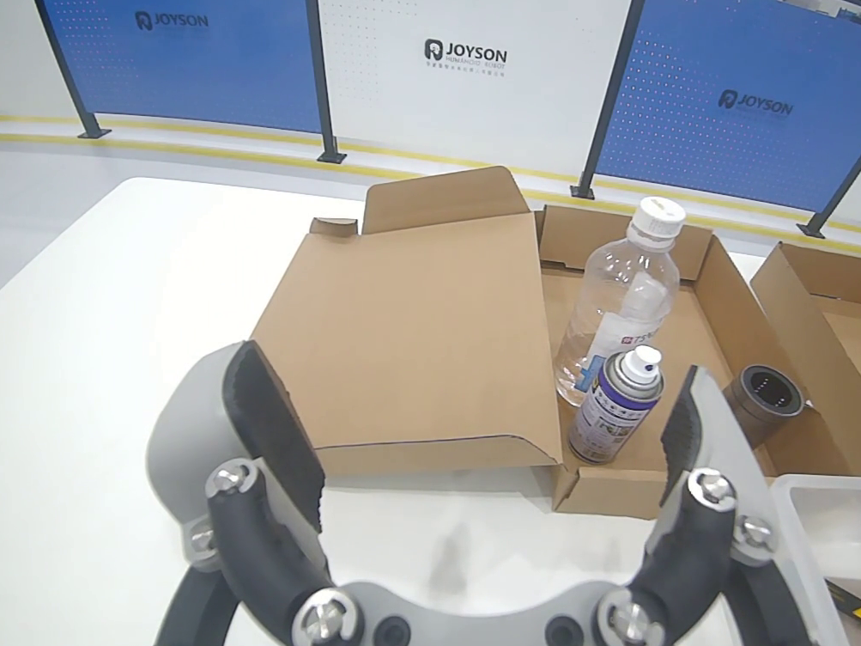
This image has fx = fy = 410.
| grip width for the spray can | 4.1 cm |
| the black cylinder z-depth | 32.4 cm |
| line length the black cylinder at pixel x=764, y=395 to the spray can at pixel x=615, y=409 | 14.6 cm |
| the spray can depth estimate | 27.7 cm |
